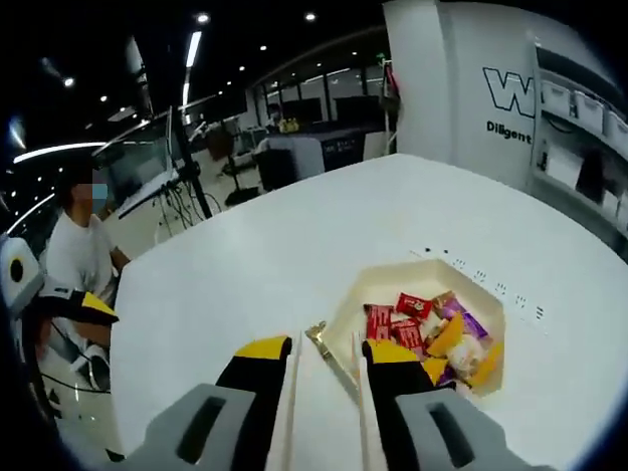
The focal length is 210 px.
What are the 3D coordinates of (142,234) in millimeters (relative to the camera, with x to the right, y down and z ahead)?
(-2604, -50, 2436)

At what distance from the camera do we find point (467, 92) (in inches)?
56.07

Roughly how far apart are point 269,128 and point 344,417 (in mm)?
3294

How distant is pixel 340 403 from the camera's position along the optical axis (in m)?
0.16

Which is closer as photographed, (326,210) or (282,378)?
(282,378)

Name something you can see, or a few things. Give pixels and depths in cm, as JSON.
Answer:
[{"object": "snacks", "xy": [432, 329], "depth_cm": 19.4}]

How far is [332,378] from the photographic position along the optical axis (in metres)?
0.18

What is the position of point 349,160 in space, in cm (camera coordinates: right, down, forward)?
(37.9, -83.1, 221.0)

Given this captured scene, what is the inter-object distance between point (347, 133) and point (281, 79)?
3616 millimetres

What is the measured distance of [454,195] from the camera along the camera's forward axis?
494 millimetres

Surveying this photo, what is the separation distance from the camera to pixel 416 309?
0.709 ft

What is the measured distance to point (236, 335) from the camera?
242 millimetres

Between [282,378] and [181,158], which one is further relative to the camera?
[181,158]

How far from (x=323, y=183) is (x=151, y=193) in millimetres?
583

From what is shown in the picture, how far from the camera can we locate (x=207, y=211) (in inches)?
34.10

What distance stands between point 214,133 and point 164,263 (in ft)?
13.62

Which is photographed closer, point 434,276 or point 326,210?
point 434,276

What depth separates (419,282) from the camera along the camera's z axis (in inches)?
10.39
